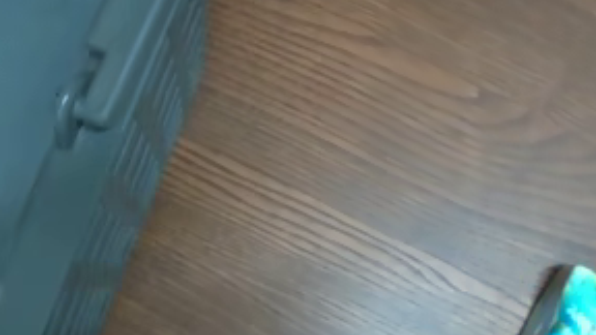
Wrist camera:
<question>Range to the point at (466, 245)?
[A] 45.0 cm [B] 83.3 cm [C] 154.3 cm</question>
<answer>[A]</answer>
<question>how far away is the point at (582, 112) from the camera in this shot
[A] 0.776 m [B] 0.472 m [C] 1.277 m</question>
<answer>[B]</answer>
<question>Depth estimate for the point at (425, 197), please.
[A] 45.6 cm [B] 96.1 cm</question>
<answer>[A]</answer>
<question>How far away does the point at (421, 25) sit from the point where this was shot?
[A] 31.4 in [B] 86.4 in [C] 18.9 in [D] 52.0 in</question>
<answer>[C]</answer>
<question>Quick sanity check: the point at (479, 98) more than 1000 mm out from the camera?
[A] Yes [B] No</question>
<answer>[B]</answer>
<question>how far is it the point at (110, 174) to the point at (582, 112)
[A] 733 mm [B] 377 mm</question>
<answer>[B]</answer>
